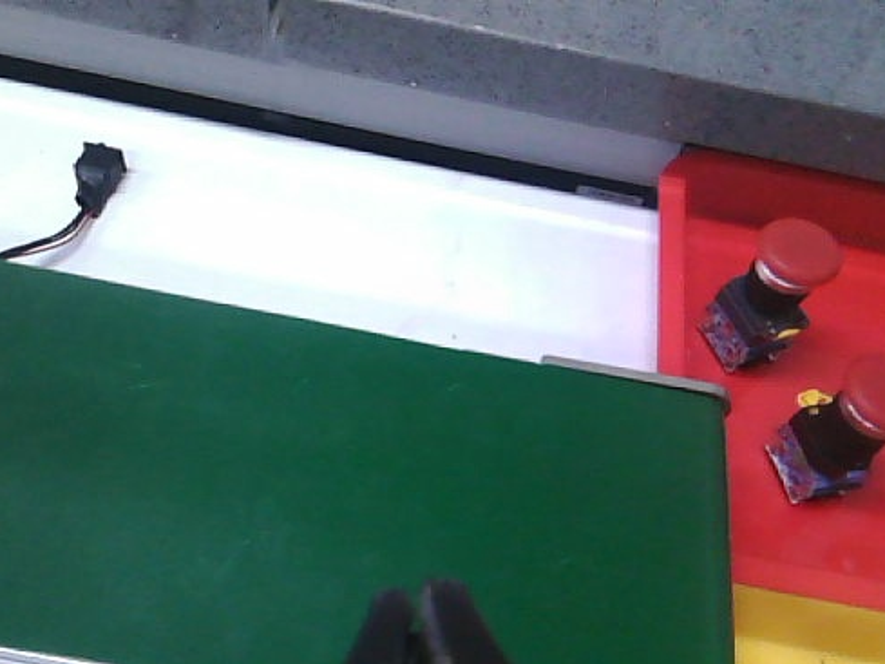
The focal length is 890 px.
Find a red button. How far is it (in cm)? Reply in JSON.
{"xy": [800, 252], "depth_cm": 39.3}
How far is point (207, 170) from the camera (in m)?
0.49
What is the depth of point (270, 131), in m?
0.51
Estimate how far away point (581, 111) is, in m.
0.45
